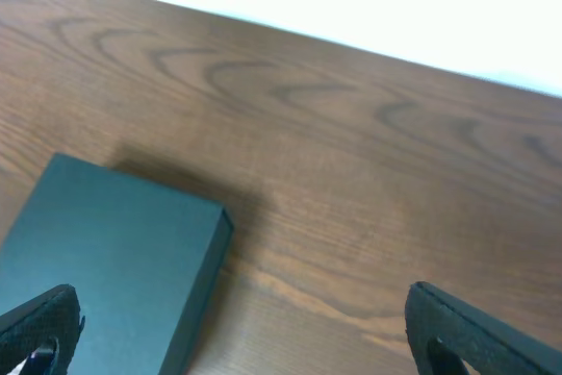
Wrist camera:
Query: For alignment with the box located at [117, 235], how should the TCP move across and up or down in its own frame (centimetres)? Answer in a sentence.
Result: The gripper should go 11.6cm left and 10.6cm down.
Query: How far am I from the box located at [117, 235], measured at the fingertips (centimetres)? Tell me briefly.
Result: Something like 25.4cm.
